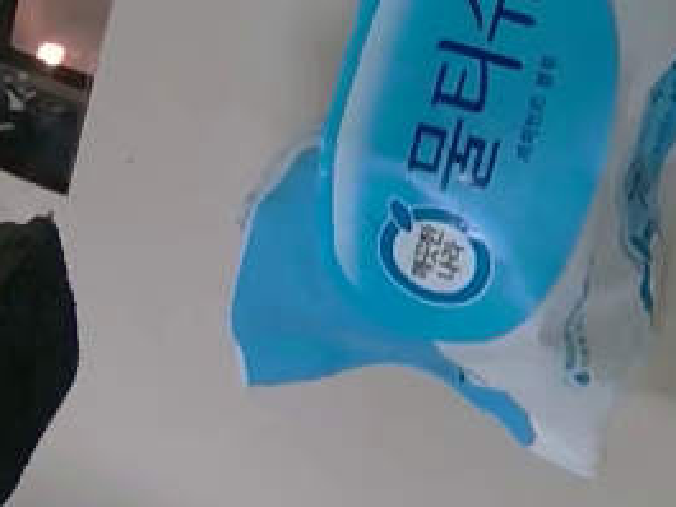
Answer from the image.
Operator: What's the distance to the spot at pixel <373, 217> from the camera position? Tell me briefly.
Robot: 16.5 cm or so.
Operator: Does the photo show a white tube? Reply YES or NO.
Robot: NO
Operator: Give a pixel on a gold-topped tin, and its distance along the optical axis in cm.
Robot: No gold-topped tin in view, so I can't say.
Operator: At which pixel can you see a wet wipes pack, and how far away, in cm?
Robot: <473, 108>, 15.4 cm
